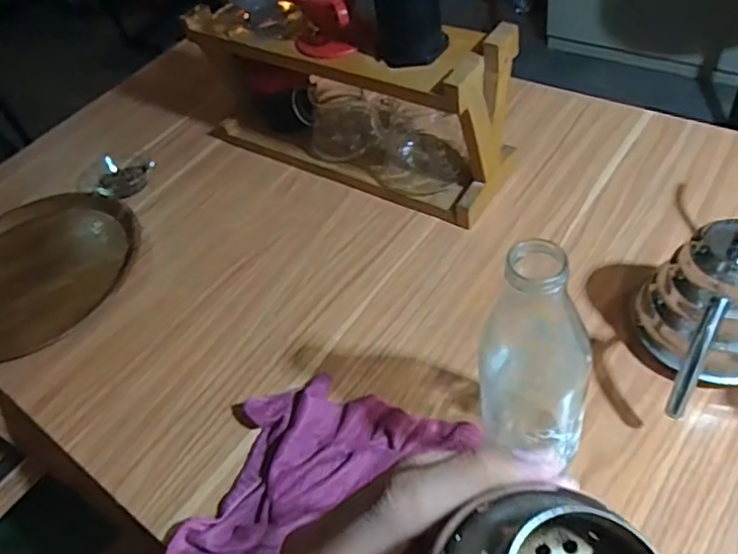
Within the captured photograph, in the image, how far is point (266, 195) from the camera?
2.984ft

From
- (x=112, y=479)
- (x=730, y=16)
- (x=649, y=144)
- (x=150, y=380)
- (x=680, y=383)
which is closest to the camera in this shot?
(x=680, y=383)

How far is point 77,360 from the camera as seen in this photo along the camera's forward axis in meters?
0.757

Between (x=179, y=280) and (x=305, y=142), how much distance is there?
0.273 meters

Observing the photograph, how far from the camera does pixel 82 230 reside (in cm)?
90.2

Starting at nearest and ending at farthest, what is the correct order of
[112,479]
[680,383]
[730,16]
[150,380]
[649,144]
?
[680,383] < [112,479] < [150,380] < [649,144] < [730,16]

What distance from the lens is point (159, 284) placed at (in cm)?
82.2

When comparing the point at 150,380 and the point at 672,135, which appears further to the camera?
the point at 672,135

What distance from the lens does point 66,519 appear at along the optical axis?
1.094 metres

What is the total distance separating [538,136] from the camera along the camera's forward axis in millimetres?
875

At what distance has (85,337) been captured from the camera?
2.553 feet

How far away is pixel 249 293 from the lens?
78.9cm

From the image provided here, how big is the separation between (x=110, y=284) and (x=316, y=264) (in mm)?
286

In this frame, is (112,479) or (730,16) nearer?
(112,479)

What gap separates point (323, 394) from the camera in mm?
650

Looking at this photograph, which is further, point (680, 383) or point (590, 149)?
point (590, 149)

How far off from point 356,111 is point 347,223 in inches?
6.24

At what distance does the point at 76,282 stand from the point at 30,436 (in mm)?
214

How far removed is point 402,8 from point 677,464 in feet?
1.724

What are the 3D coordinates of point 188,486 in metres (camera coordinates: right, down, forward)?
(-0.180, 0.209, 0.628)

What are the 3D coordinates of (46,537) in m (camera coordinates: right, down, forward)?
(-0.552, 0.445, 1.082)

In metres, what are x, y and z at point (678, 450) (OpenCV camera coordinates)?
(0.281, 0.157, 0.574)
